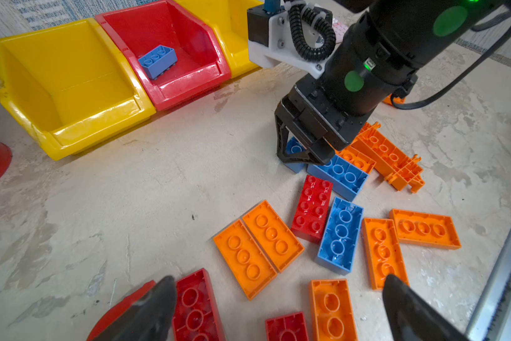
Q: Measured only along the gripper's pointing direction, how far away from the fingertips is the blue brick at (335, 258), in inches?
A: 3.2 inches
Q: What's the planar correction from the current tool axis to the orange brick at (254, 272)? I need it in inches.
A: 0.9 inches left, 3.4 inches down
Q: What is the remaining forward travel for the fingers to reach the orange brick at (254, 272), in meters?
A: 0.072 meters
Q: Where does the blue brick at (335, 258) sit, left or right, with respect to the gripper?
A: Right
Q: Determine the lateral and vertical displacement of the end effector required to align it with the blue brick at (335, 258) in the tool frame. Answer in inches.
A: 2.2 inches right, 3.1 inches down
